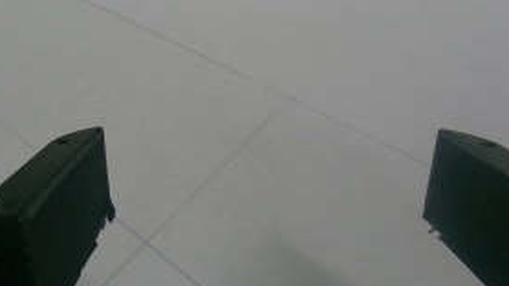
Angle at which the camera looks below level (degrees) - 49°
